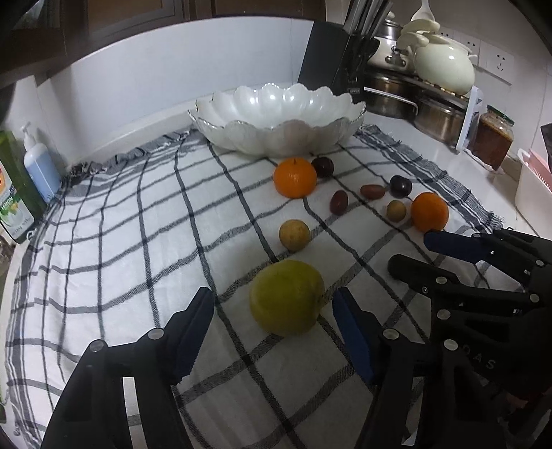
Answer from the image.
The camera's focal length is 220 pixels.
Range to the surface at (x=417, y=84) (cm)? Approximately 34.5 cm.
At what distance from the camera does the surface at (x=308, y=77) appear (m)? Approximately 0.420 m.
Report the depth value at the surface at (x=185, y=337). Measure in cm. Approximately 7.2 cm.
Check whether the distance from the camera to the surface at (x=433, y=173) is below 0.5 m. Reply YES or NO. YES.
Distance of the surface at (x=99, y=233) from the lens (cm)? Approximately 21.3 cm.
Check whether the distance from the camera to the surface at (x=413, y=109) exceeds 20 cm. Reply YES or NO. YES.
